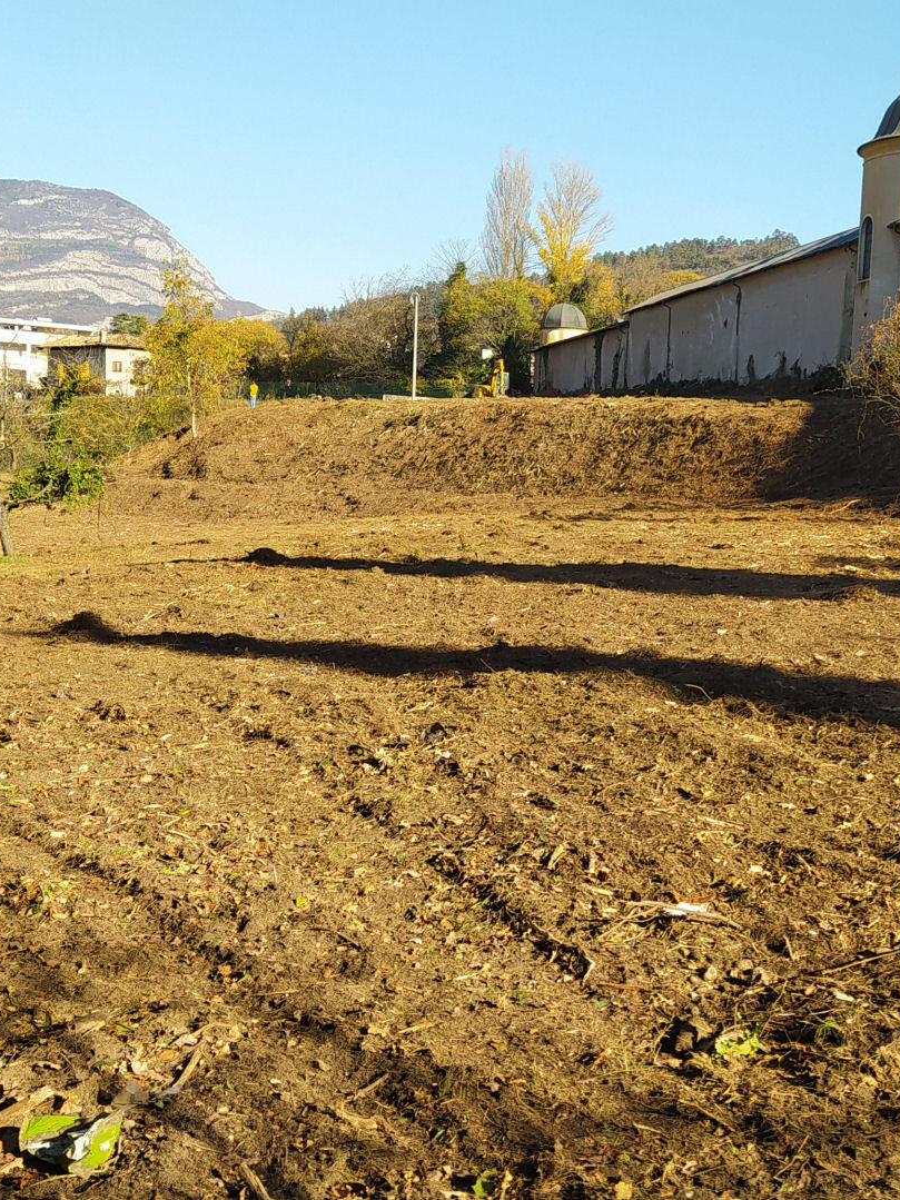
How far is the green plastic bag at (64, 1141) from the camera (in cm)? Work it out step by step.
Edge pixels: (19, 1143), (117, 1143)
Real size: about 25.5 cm
Size in pixels = 117 - 19 = 98 px
Focal length: about 1240 px
Depth = focal length * real size / size in pixels = 1240 * 25.5 / 98 = 322.7 cm
